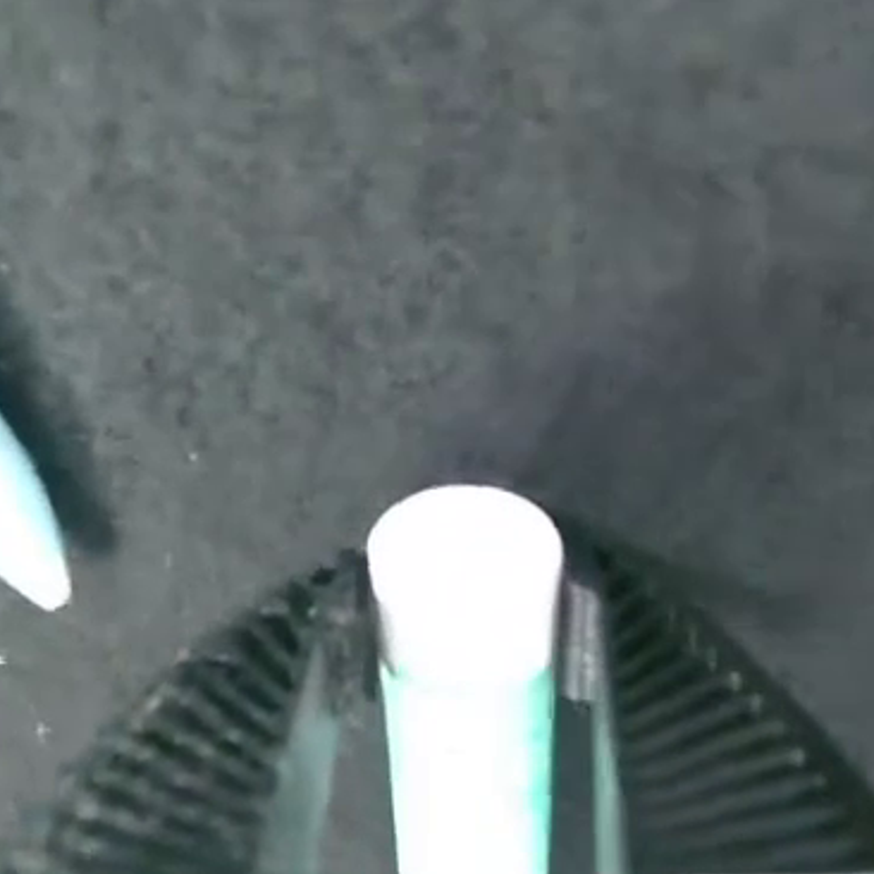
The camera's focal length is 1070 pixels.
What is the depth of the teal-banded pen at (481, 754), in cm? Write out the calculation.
Physical span ~ 2.1 cm
Edge pixels: (388, 754), (552, 754)
Span in the image = 552 - 388 = 164 px
Depth = focal length * physical span / span in the image = 1070 * 2.1 / 164 = 13.7 cm
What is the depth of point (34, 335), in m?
0.13
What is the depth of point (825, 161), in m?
0.10
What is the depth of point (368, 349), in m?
0.12
